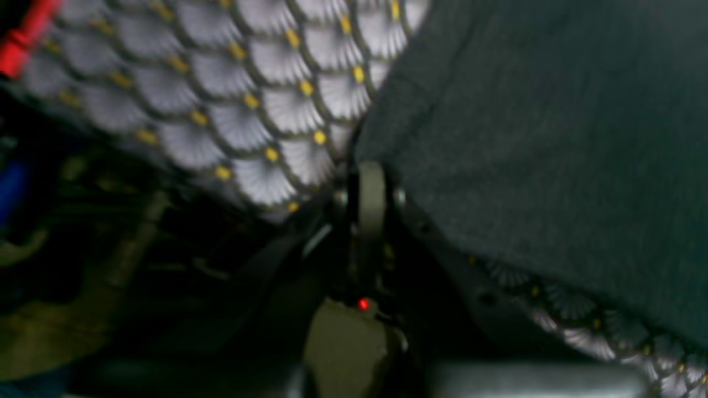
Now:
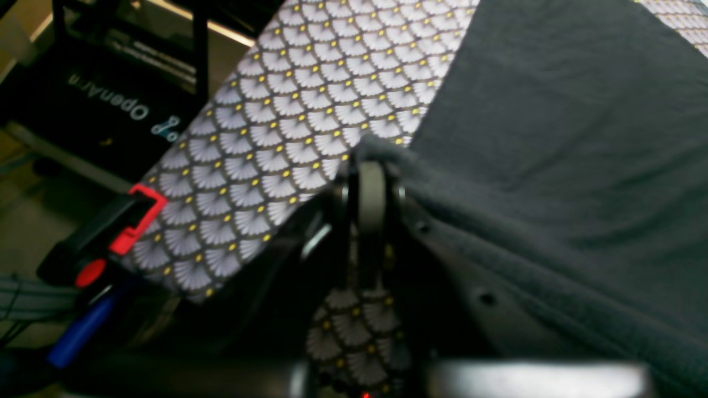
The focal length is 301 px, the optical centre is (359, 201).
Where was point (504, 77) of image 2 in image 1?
out of view
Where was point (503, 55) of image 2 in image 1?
out of view
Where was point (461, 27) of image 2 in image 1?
out of view
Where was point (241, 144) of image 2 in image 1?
out of view
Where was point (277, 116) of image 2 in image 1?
out of view
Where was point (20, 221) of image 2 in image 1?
out of view
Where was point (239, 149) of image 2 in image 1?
out of view
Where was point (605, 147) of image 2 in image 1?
out of view
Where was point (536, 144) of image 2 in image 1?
out of view
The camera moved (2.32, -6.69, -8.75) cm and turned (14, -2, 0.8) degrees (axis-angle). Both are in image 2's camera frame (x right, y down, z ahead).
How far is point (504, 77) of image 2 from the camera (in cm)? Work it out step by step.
Match in image 1: out of view, so can't triangulate
Depth by eye ≈ 32.4 cm
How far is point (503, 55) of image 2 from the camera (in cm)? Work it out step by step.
Match in image 1: out of view, so can't triangulate
Depth by eye ≈ 33.5 cm
